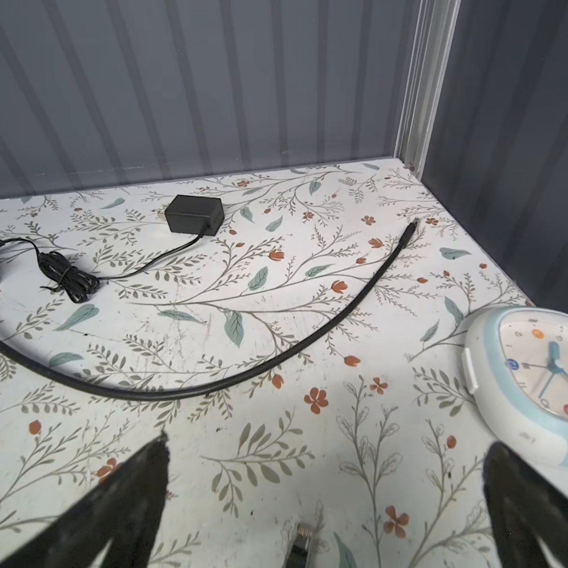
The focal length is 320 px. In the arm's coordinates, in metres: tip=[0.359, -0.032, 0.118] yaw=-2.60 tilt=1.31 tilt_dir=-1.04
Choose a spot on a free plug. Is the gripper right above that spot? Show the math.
Free plug: pixel (301, 539)
Going straight down, the gripper lands at: (316, 547)
Offset right in the picture ≈ -0.008 m
Offset up in the picture ≈ 0.004 m
Picture right, in the arm's axes = (cos(yaw), sin(yaw)) = (cos(-2.60), sin(-2.60)) = (-0.857, -0.516)
Picture up, in the arm's axes = (-sin(yaw), cos(yaw)) = (0.516, -0.857)
Move = offset right · picture right + offset up · picture up = -0.008 · (-0.857, -0.516) + 0.004 · (0.516, -0.857) = (0.009, 0.001) m
New position = tip + move = (0.359, -0.032) + (0.009, 0.001) = (0.368, -0.031) m
Distance to move = √(0.009² + 0.001²) = 0.009 m
Lined up (within 0.02 m)? 0.009 < 0.02, so yes
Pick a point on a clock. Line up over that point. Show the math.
Clock: pixel (557, 384)
Going straight down, the gripper lands at: (316, 547)
Offset right in the picture ≈ 0.147 m
Offset up in the picture ≈ 0.067 m
Picture right, in the arm's axes = (cos(yaw), sin(yaw)) = (cos(-2.60), sin(-2.60)) = (-0.857, -0.516)
Picture up, in the arm's axes = (-sin(yaw), cos(yaw)) = (0.516, -0.857)
Move = offset right · picture right + offset up · picture up = 0.147 · (-0.857, -0.516) + 0.067 · (0.516, -0.857) = (-0.091, -0.133) m
New position = tip + move = (0.359, -0.032) + (-0.091, -0.133) = (0.268, -0.165) m
Distance to move = √((-0.091)² + (-0.133)²) = 0.161 m
Lined up before moving (within 0.02 m)? 0.161 ≥ 0.02, so no
